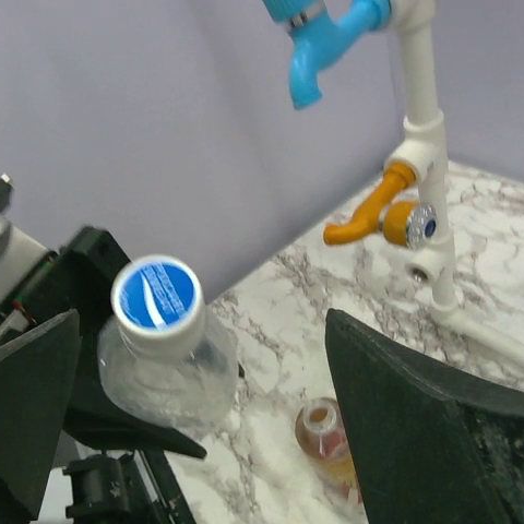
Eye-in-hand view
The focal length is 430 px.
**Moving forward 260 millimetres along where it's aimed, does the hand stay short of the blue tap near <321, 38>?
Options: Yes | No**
No

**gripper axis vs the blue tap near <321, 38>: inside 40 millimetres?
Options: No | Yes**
No

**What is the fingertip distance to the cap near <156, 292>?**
20 millimetres

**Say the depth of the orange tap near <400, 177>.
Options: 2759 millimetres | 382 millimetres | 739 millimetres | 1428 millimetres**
382 millimetres

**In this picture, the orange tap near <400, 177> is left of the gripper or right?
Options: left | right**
right

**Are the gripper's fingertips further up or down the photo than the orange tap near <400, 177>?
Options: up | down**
down

